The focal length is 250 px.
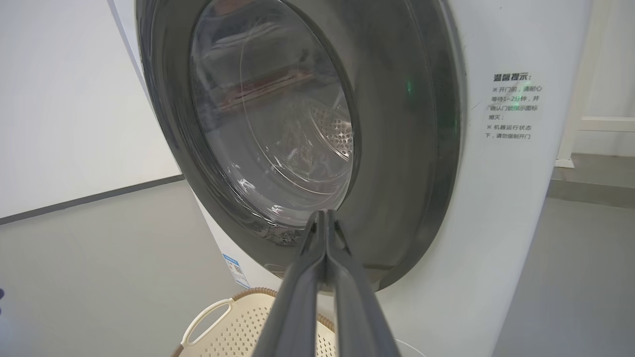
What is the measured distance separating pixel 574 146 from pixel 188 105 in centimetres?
103.0

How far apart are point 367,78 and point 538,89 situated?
10.6 cm

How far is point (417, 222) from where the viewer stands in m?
0.196

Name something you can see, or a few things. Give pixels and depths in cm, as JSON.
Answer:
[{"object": "Chinese notice", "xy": [513, 107], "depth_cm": 15.7}]

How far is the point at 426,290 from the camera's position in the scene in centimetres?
27.0

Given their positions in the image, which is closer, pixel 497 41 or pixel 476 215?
pixel 497 41

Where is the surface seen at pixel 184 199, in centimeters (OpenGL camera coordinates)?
(-64.6, -10.7, -120.5)

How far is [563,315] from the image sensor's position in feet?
1.440

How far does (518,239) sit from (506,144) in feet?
0.265

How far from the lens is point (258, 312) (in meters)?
0.480

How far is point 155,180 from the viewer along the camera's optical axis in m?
1.427

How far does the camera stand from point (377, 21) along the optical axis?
15.2cm

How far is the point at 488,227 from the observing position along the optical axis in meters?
0.201

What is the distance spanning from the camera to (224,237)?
52.3 centimetres

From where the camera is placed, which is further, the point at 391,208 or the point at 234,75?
the point at 234,75

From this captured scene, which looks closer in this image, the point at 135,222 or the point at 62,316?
the point at 62,316

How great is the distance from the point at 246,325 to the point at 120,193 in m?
1.378

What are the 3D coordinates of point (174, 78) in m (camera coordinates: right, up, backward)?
(-0.198, 0.140, -0.340)
